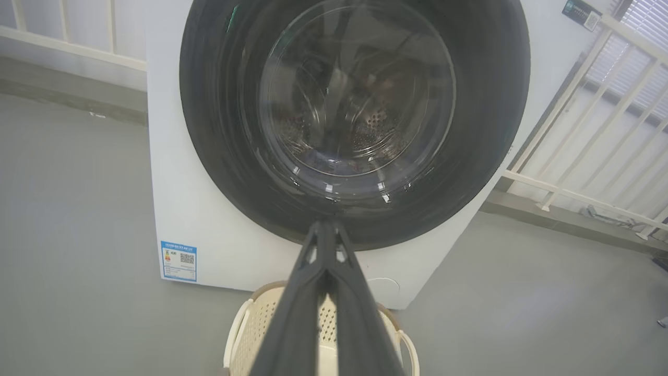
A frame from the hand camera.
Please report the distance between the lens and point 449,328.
It's about 24.7 inches away.

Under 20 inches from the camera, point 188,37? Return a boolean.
true

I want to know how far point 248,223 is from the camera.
Maybe 17.8 inches.

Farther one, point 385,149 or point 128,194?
Point 128,194 is farther.

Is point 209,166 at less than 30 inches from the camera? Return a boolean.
true

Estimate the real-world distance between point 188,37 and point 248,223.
They're about 11.6 inches apart.

